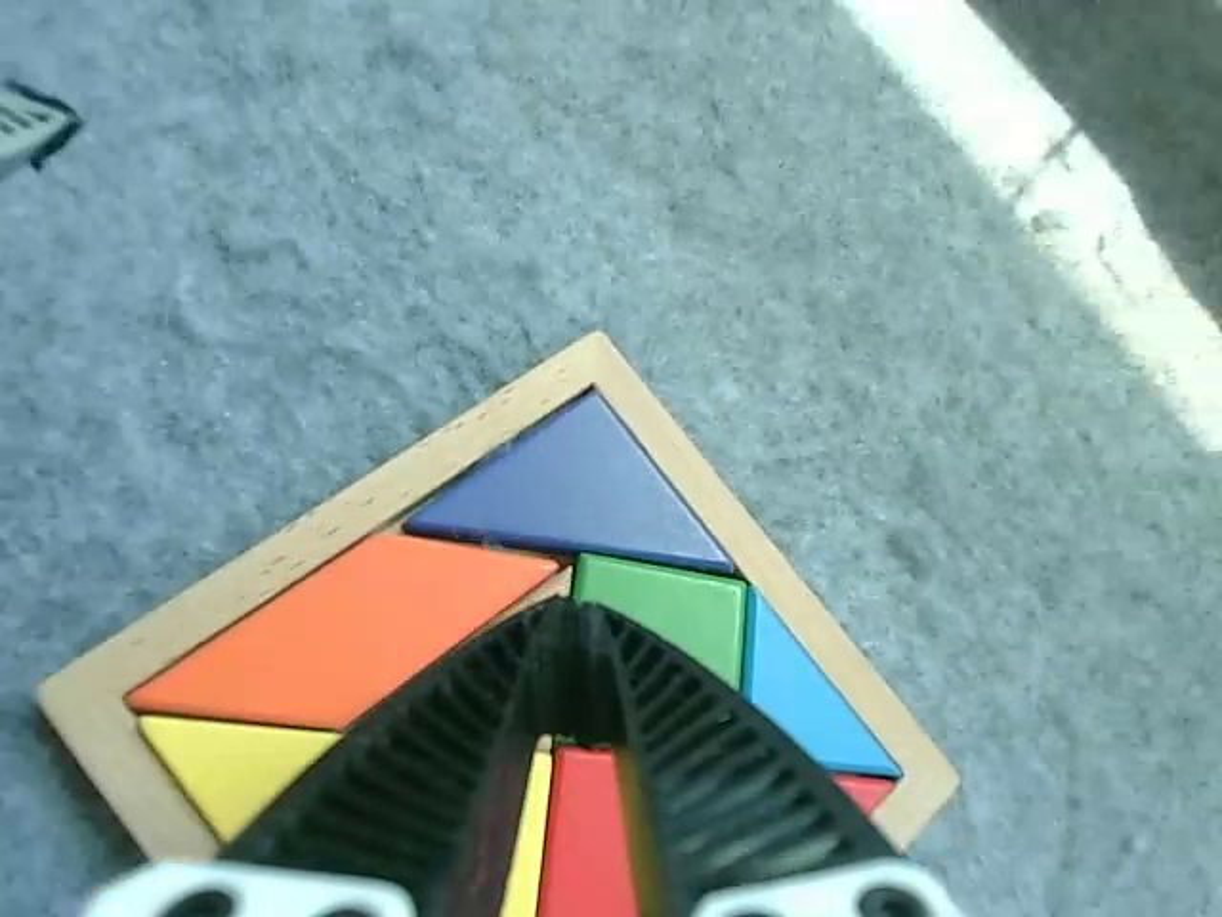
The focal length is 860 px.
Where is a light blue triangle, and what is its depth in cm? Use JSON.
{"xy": [802, 692], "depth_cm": 17.0}
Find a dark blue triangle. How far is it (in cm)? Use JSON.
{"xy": [571, 490], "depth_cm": 17.0}
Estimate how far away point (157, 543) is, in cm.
15.5
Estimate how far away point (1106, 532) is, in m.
0.214
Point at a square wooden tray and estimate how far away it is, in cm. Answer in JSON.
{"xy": [631, 392], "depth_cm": 18.0}
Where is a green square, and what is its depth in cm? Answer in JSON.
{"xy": [657, 606], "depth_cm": 16.6}
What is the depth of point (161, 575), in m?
0.154
